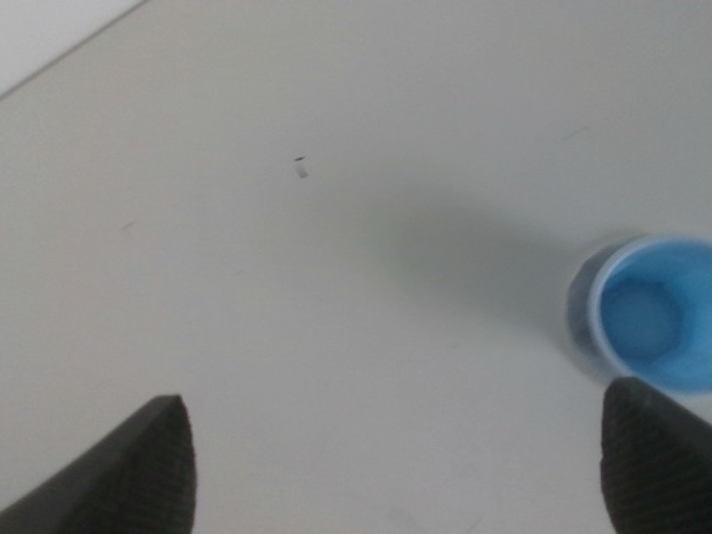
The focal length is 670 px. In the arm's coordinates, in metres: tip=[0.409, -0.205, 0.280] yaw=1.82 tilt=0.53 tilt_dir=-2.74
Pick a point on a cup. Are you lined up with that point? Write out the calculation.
Cup: at (681, 315)
Going straight down, the gripper lands at: (437, 395)
Offset right in the picture ≈ 0.130 m
Offset up in the picture ≈ 0.039 m
Picture right, in the arm's axes = (cos(yaw), sin(yaw)) = (cos(1.82), sin(1.82)) = (-0.247, 0.969)
Picture up, in the arm's axes = (-sin(yaw), cos(yaw)) = (-0.969, -0.247)
Move = offset right · picture right + offset up · picture up = 0.130 · (-0.247, 0.969) + 0.039 · (-0.969, -0.247) = (-0.070, 0.116) m
New position = tip + move = (0.409, -0.205) + (-0.070, 0.116) = (0.339, -0.089) m
Length of the move = √((-0.070)² + 0.116²) = 0.135 m
Lined up (within 0.02 m)? 0.135 ≥ 0.02, so no
